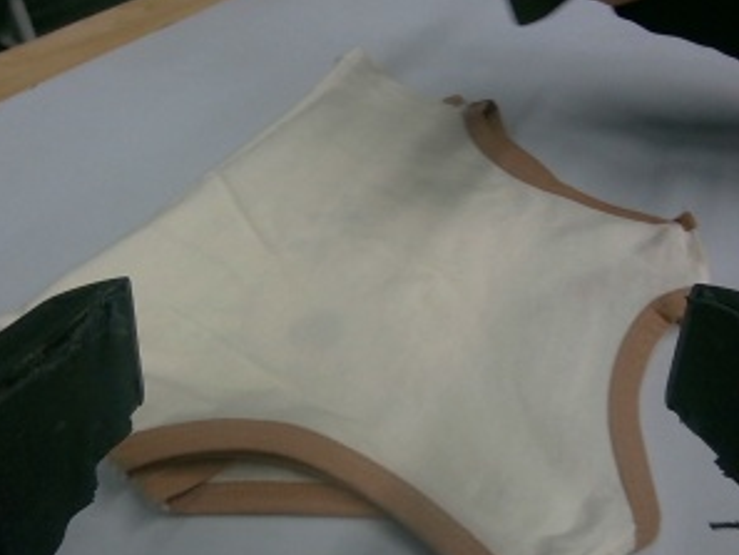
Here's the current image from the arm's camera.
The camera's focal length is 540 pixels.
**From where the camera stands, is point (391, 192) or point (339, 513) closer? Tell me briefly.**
Measured from the camera, the closer of point (391, 192) and point (339, 513) is point (339, 513).

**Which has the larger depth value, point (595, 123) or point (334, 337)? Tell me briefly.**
Checking point (595, 123) against point (334, 337), the farther from the camera turns out to be point (595, 123).

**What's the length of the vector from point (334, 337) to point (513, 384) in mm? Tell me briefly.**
Straight-line distance, point (334, 337) to point (513, 384): 73 millimeters.

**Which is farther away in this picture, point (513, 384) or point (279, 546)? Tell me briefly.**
Of the pair point (513, 384) and point (279, 546), the one farther out is point (513, 384).

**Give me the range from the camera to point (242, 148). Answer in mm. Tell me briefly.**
The estimated depth of point (242, 148) from the camera is 304 millimeters.

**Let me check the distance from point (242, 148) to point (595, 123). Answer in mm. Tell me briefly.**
Straight-line distance, point (242, 148) to point (595, 123): 226 millimeters.

